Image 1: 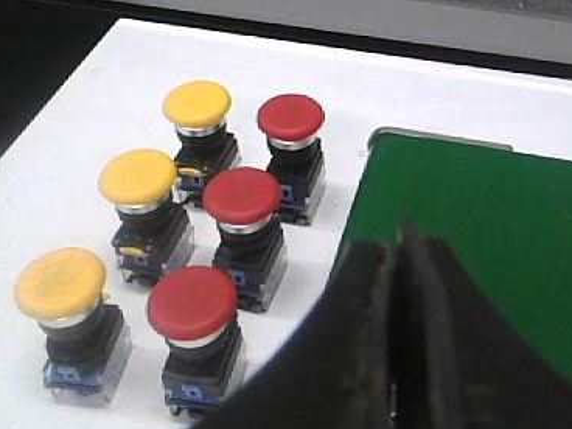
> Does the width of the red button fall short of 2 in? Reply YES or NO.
YES
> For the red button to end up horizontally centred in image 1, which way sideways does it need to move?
right
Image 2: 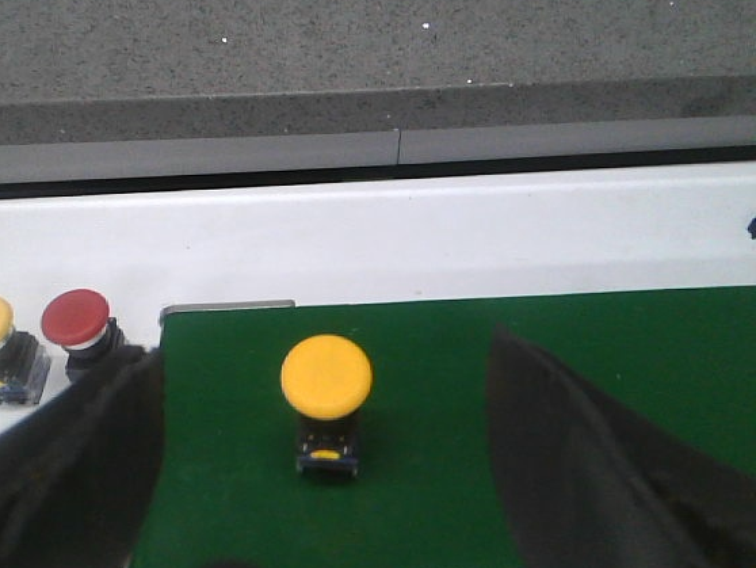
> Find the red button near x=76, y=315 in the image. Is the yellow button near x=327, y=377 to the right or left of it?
right
